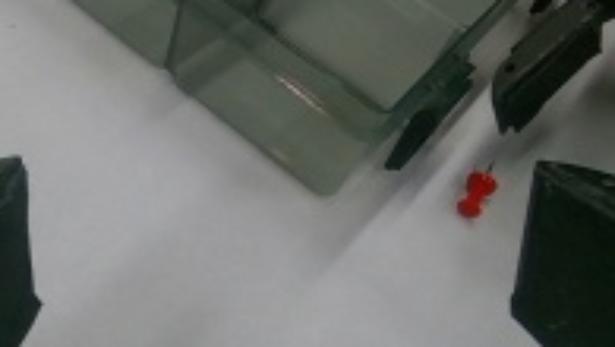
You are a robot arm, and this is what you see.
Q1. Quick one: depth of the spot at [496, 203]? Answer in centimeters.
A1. around 22.7 cm

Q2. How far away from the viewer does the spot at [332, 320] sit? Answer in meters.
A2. around 0.183 m

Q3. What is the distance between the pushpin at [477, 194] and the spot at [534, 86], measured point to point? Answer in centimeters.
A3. around 3.5 cm

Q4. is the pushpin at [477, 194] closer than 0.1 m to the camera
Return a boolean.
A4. false

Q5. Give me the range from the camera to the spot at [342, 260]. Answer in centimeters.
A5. around 19.5 cm

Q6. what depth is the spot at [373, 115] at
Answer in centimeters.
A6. around 17.2 cm

